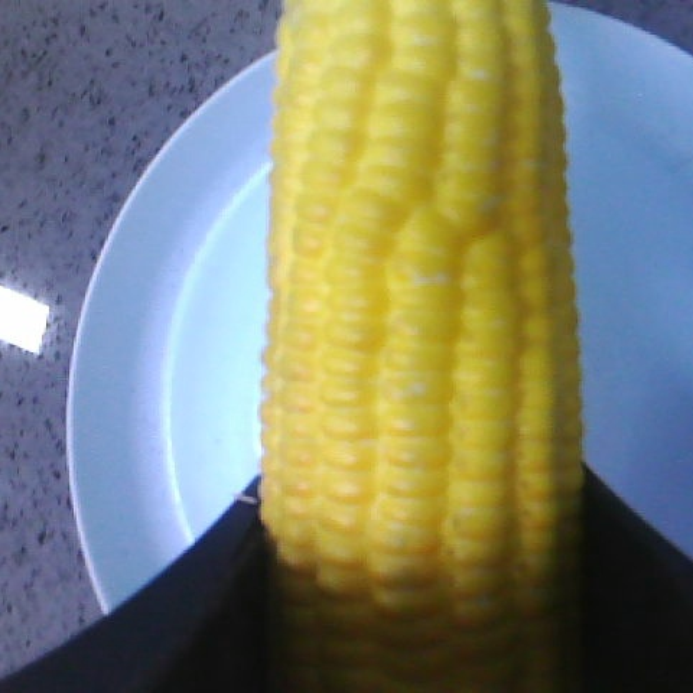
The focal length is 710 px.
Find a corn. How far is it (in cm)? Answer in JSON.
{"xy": [422, 404], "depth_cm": 8.4}
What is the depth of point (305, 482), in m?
0.09
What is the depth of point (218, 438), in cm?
18.9
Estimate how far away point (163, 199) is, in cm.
18.4
